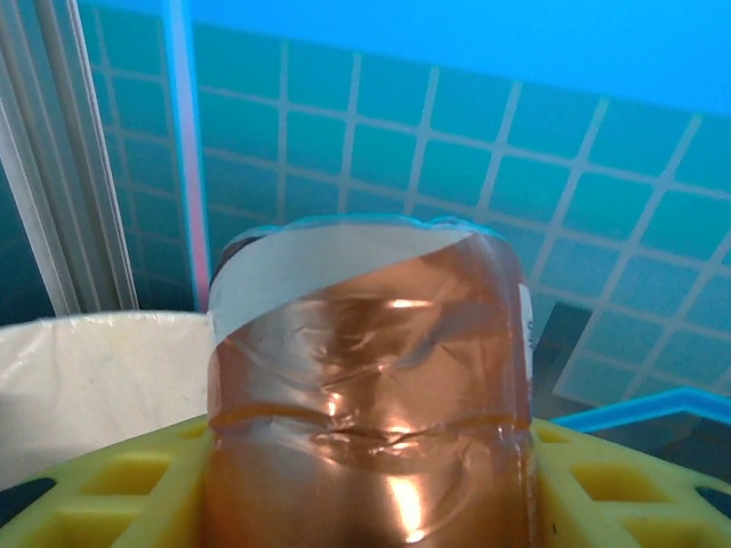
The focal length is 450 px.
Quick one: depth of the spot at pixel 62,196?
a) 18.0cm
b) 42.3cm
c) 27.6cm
c)
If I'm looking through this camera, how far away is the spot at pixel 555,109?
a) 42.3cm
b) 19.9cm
b)
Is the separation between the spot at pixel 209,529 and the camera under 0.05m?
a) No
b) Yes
a)
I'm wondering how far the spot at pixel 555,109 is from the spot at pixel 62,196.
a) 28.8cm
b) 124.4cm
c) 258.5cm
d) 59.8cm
a)
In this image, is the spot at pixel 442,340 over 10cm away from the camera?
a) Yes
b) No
b)
